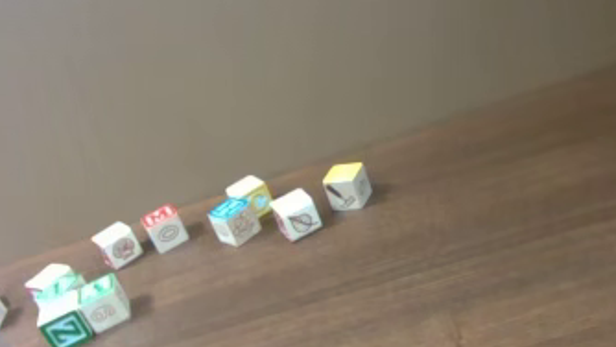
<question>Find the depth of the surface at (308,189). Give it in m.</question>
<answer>Around 0.593 m.</answer>
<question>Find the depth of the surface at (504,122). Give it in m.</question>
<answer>Around 0.576 m.</answer>
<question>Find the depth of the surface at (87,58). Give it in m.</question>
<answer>Around 0.591 m.</answer>
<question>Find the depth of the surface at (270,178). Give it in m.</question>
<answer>Around 0.646 m.</answer>
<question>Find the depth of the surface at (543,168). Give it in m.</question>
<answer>Around 0.478 m.</answer>
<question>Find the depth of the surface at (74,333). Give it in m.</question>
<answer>Around 0.482 m.</answer>
